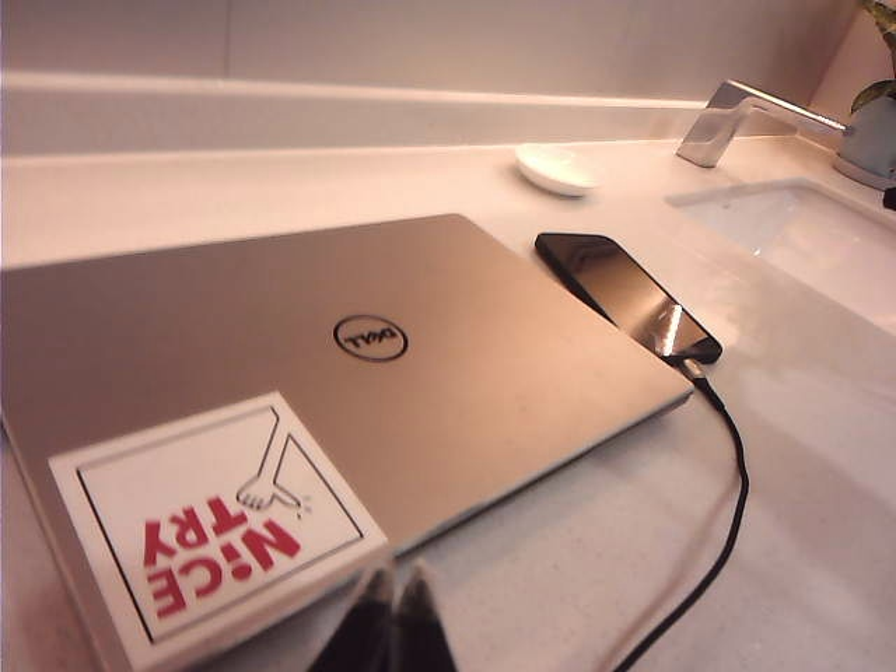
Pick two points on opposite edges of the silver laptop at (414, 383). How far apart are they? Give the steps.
True span ≈ 32.7 cm
Edges: (10, 433), (650, 354)
Span in pixels = √((650 - 10)² + (433 - 354)²) = 645 px
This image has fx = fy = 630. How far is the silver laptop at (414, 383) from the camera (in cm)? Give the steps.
Depth = focal length · true span / span in pixels = 630 · 32.7 / 645 = 31.9 cm
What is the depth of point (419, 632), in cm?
8.1
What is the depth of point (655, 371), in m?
0.38
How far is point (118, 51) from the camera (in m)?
0.45
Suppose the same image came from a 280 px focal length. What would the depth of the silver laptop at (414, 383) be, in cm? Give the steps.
Depth = focal length · true span / span in pixels = 280 · 32.7 / 645 = 14.2 cm
